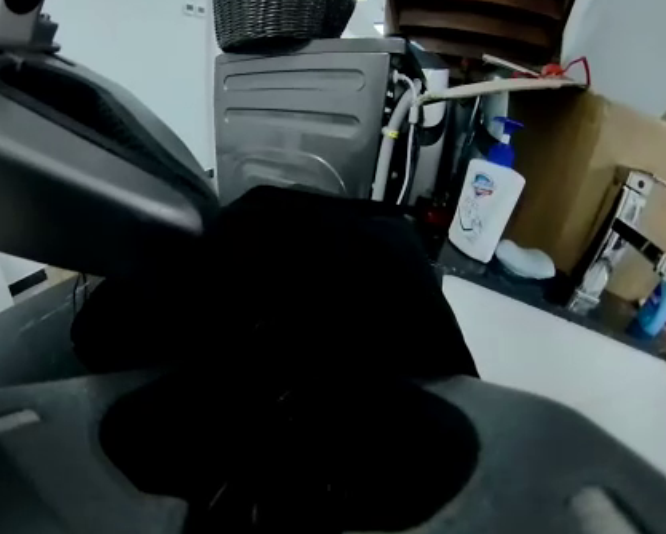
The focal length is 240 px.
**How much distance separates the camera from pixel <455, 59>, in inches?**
58.3 in.

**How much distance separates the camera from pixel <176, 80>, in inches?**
49.5 in.

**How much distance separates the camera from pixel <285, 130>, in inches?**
20.3 in.

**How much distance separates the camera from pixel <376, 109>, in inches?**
16.5 in.

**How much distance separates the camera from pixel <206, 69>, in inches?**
56.1 in.

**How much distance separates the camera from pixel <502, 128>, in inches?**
9.1 in.

